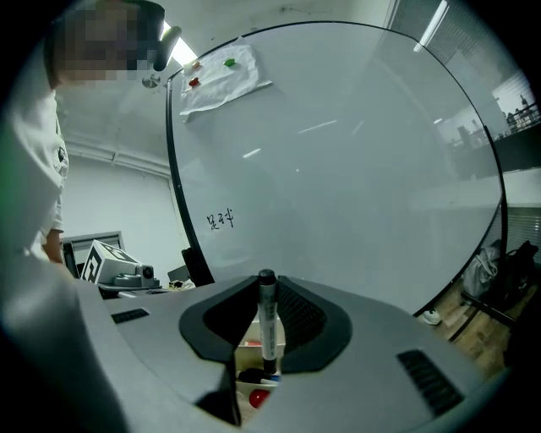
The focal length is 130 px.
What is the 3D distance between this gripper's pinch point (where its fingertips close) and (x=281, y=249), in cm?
8.0

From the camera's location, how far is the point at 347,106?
0.523 feet

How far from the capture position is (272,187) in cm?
18.3

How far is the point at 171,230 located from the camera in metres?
1.988

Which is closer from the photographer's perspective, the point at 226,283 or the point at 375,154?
the point at 226,283

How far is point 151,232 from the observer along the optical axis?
161.6cm

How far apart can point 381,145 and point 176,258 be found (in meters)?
2.649

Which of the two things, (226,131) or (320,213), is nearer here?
(320,213)

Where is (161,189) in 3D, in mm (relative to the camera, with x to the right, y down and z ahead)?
(-2130, -474, 2027)

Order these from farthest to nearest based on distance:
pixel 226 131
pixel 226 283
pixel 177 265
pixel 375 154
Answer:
1. pixel 177 265
2. pixel 226 131
3. pixel 375 154
4. pixel 226 283

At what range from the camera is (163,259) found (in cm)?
164.2

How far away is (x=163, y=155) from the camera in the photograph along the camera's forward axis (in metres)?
2.150

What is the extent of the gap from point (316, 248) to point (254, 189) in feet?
0.414

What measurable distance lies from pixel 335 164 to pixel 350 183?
36 mm

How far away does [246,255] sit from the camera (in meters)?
0.192

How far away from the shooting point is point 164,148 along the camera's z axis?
208.6 cm

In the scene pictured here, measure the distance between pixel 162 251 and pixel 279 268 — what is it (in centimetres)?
237.5

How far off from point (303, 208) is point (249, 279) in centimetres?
11.9

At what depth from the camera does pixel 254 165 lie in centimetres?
18.7

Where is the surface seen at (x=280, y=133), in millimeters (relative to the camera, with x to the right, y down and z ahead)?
(15, -126, 179)

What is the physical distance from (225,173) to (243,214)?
0.073 metres

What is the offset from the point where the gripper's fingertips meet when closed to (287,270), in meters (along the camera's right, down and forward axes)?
(0.033, 0.031, 0.075)

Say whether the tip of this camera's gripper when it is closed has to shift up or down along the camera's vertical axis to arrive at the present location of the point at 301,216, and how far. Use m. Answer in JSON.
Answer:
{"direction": "up", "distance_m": 0.049}

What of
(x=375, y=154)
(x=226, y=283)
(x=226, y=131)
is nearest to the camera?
(x=226, y=283)

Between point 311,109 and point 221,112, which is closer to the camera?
point 311,109

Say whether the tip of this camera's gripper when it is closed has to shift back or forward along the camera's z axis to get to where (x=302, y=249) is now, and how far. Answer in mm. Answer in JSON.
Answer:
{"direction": "forward", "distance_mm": 71}

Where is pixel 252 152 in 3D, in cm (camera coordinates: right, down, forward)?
(-2.8, -9.6, 18.7)
